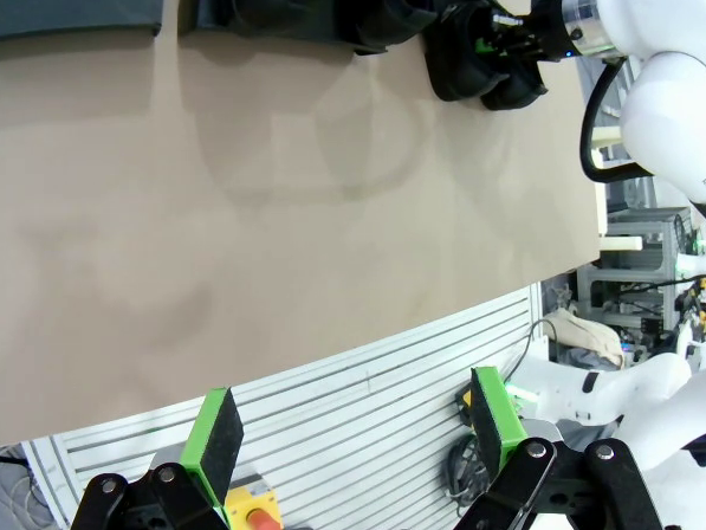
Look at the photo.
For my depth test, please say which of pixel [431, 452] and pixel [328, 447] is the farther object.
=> pixel [431, 452]
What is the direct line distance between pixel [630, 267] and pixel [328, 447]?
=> 2425 mm
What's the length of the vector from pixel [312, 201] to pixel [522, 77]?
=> 373 mm
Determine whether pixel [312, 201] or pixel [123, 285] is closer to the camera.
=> pixel [123, 285]
